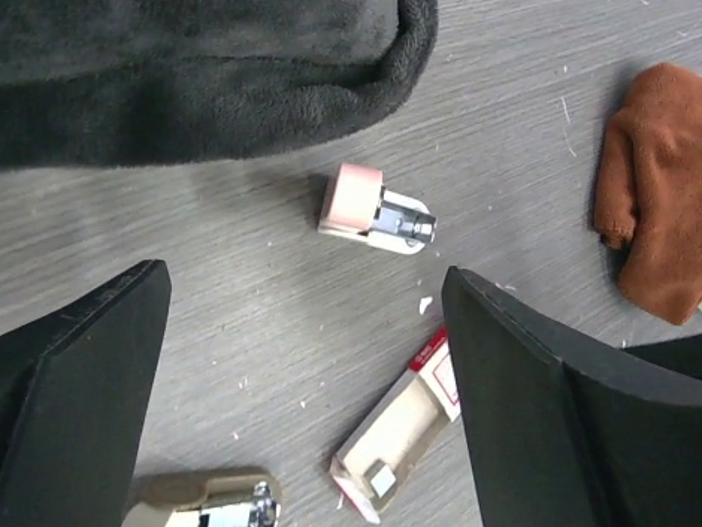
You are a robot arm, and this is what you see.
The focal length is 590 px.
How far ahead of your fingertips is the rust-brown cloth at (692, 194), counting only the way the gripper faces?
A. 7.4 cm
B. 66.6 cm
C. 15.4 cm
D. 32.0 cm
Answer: C
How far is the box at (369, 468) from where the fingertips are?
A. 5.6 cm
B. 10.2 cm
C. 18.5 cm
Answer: C
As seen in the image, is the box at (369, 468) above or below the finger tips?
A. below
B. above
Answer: A
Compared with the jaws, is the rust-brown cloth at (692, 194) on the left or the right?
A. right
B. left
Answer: A
